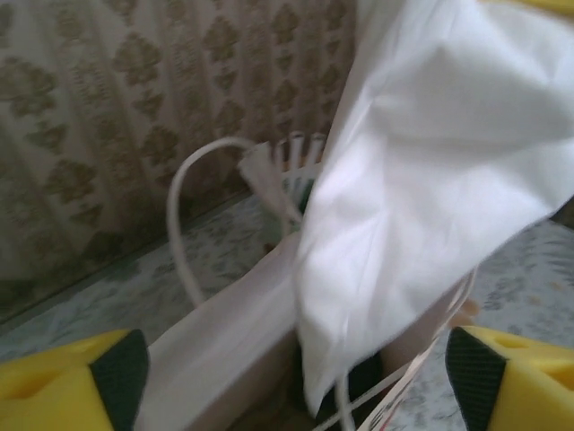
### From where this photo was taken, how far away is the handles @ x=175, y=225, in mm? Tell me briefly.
Roughly 659 mm from the viewpoint.

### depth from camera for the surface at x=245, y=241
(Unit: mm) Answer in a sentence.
That's 633 mm.

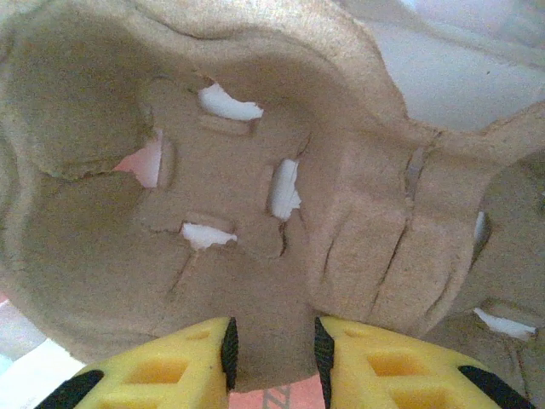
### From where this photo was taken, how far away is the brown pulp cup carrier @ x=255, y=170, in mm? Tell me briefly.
Roughly 116 mm from the viewpoint.

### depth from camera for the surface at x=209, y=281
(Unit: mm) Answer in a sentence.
That's 114 mm.

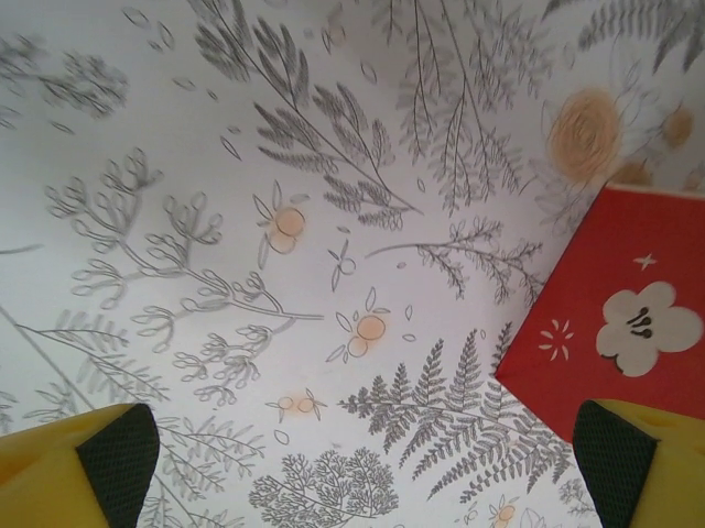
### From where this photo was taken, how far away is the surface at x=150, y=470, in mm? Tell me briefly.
Roughly 94 mm from the viewpoint.

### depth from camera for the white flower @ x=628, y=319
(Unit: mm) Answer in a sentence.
That's 167 mm.

